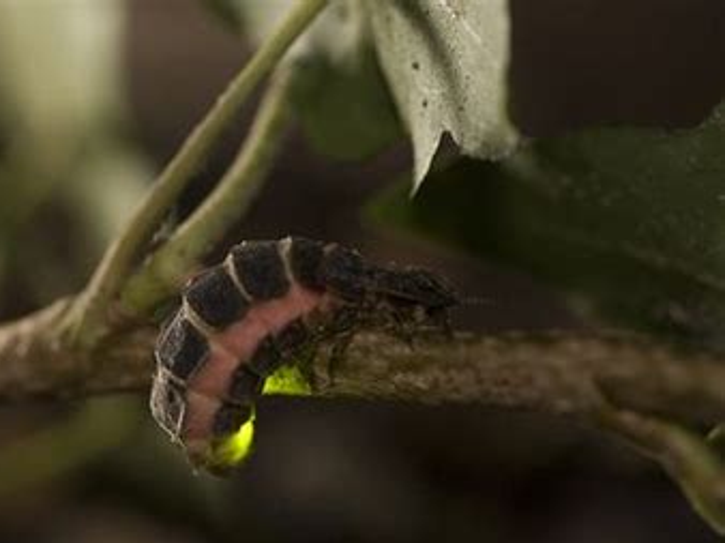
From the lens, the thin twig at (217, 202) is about 139 millimeters away.
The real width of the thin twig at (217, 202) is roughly 2 millimeters.
